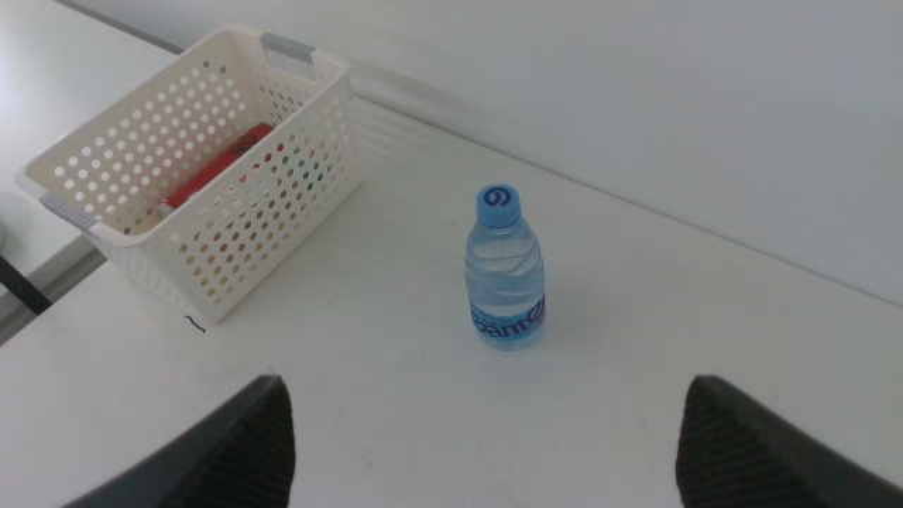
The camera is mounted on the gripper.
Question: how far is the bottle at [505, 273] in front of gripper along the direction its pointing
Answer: 33.8 centimetres along the approach axis.

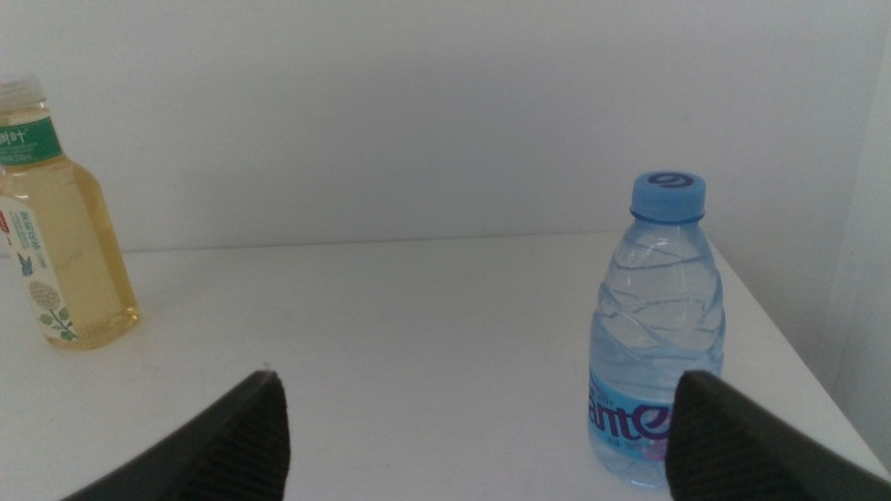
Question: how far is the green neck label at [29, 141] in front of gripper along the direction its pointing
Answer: 33.5 centimetres along the approach axis.

